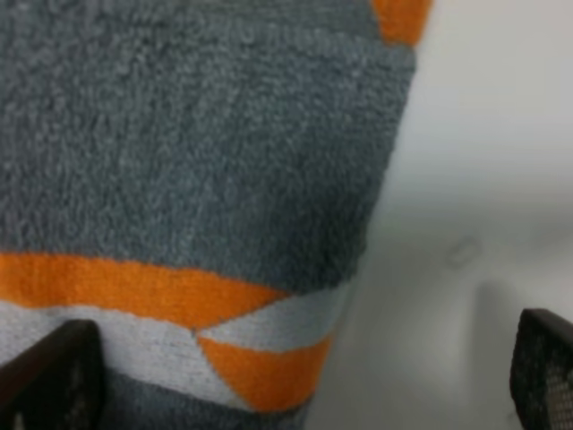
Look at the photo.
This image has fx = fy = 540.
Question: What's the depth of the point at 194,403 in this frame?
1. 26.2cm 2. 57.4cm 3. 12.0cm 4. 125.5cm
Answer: 3

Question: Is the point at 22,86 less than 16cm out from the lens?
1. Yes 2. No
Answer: 1

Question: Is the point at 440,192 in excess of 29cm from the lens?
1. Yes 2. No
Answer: 2

